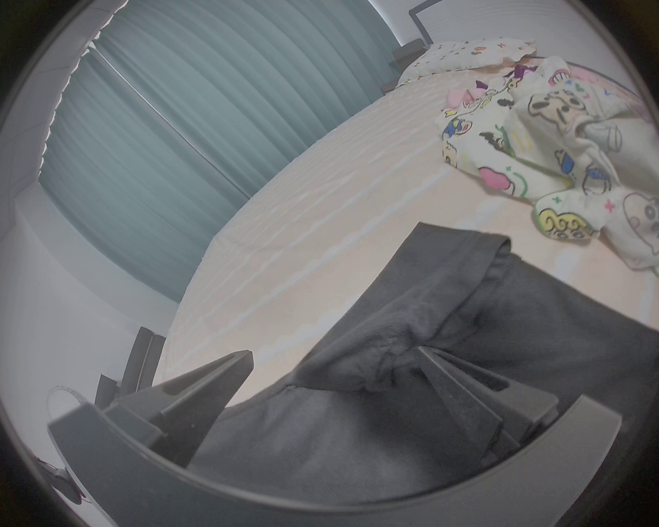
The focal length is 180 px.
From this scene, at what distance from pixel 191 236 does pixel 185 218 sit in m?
0.19

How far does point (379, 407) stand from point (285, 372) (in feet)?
0.30

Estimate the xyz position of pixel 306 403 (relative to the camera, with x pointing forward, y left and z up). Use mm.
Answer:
(110, 17, -103)

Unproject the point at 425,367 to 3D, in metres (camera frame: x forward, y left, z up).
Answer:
(0.081, -0.053, -0.056)

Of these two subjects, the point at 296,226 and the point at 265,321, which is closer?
the point at 265,321

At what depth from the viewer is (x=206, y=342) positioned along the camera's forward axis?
0.896 ft

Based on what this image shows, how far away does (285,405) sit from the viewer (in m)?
0.12

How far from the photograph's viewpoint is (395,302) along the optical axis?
0.12 meters

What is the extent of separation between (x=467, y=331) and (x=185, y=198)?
5.707 feet

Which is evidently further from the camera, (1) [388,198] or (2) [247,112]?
(2) [247,112]

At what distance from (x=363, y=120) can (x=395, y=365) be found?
77.6 centimetres

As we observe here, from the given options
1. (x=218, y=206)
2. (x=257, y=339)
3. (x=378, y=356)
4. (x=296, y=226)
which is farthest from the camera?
(x=218, y=206)

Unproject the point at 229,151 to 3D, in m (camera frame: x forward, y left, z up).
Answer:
(1.046, 0.717, 0.806)

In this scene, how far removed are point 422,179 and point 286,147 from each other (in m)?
1.28

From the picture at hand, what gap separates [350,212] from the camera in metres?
0.23

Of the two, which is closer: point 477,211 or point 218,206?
point 477,211

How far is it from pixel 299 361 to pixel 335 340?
1.72 inches

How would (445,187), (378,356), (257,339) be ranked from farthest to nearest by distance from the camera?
(257,339), (445,187), (378,356)

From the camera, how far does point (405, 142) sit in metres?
0.26

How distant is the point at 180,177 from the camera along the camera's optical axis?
1.04 metres

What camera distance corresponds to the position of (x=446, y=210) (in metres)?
0.14

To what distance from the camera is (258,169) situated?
1185 mm

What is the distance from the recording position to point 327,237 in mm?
228
